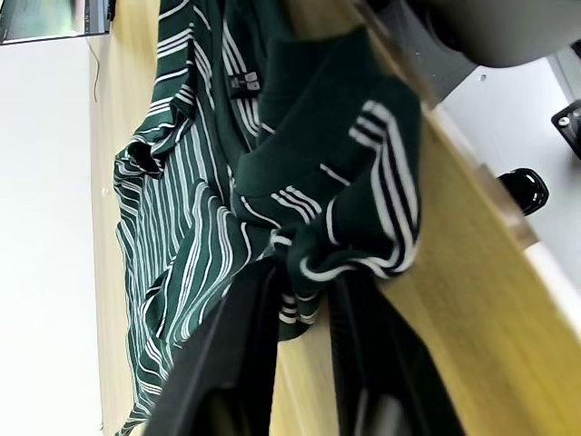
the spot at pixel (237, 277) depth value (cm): 7.7
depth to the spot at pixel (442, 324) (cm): 6.9
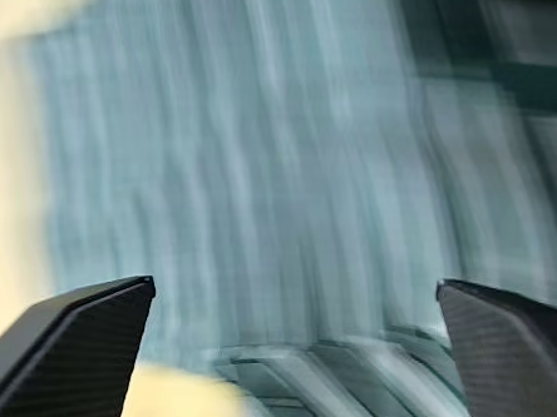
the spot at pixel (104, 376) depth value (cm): 7.1
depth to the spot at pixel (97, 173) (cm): 27.6
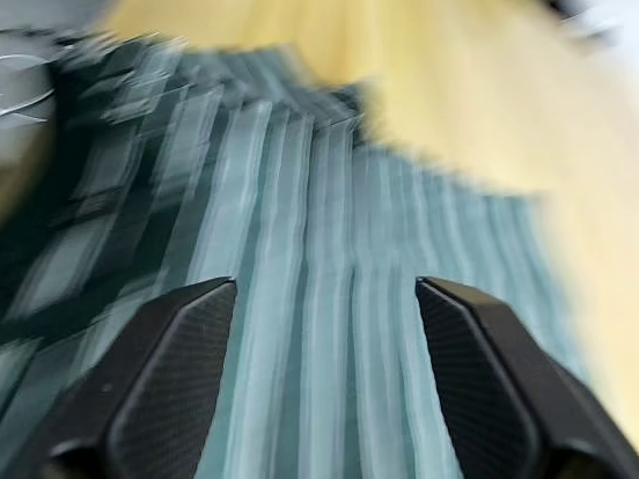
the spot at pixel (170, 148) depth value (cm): 23.1
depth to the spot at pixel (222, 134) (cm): 25.3
